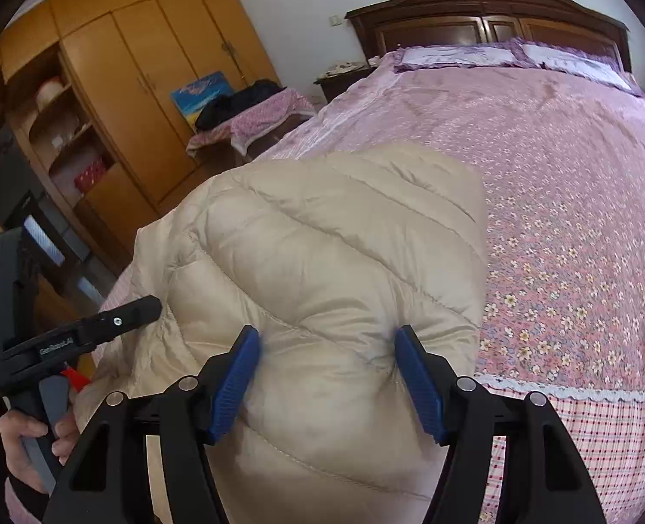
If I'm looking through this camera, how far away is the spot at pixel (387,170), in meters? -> 0.183
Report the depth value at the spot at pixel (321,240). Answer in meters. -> 0.135
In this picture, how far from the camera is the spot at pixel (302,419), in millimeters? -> 96
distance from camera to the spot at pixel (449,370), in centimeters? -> 7.8
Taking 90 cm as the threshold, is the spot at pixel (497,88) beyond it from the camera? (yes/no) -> No.
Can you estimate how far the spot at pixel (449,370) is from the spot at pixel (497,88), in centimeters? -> 80.9
